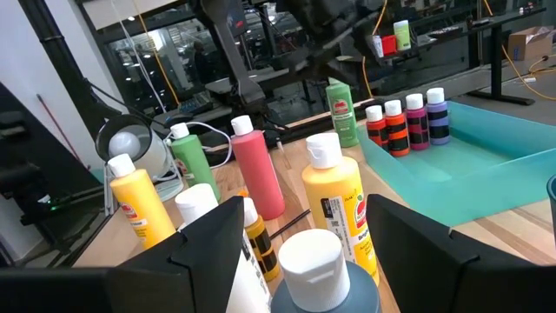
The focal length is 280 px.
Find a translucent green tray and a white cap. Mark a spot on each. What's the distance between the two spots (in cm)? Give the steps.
Translucent green tray: pixel (462, 181), depth ≈ 29.5 cm
White cap: pixel (311, 259), depth ≈ 12.4 cm
Gap across the image ≈ 17.7 cm
Depth gap = 29.5 - 12.4 = 17.1 cm
Distance = √(gap across the image² + depth gap²) = √(17.7² + 17.1²) = 24.6 cm
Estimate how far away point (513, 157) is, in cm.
40.0
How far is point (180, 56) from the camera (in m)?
3.728
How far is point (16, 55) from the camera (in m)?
2.970
